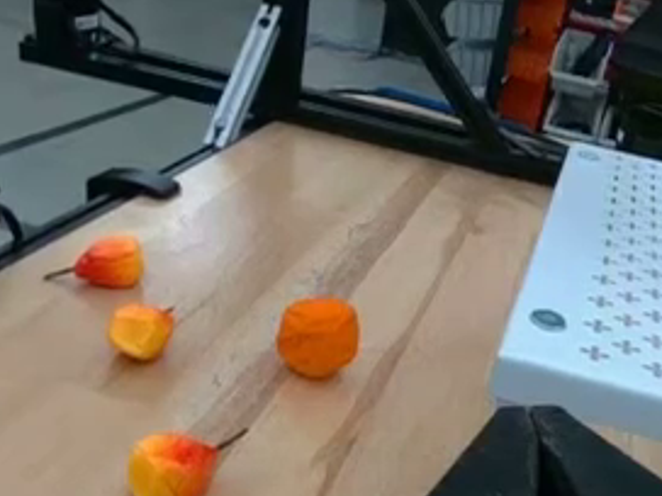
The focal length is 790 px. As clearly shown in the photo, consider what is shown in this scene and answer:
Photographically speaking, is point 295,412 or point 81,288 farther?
point 81,288

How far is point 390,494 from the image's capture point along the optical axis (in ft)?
1.090

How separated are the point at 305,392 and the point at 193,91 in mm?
529

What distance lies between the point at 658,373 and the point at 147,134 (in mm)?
3233

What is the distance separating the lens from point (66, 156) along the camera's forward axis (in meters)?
2.955

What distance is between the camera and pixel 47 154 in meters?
2.955

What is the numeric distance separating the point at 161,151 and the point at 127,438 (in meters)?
2.862

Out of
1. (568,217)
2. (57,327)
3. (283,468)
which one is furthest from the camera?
(57,327)

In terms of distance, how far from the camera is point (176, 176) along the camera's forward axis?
650mm

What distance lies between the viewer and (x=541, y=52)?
9.564 ft

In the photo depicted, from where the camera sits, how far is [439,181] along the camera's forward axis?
2.354ft

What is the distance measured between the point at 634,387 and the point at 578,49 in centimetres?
279.7

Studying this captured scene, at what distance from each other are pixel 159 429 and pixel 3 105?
3254 millimetres

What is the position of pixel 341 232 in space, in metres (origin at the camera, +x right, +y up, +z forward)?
(0.011, 0.011, 0.587)

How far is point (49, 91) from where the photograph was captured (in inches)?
140.70

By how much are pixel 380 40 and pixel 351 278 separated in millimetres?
5186

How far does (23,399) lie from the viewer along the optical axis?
0.371 metres

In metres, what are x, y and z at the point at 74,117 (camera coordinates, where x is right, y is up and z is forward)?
(-0.980, 0.502, 3.291)

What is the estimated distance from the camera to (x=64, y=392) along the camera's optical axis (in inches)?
14.88

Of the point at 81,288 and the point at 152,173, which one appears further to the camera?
the point at 152,173

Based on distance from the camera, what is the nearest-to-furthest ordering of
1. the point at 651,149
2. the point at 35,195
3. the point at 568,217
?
the point at 568,217 → the point at 651,149 → the point at 35,195

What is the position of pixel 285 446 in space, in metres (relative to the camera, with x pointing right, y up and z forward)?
(-0.019, -0.090, 0.356)

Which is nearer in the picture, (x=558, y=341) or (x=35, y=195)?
(x=558, y=341)
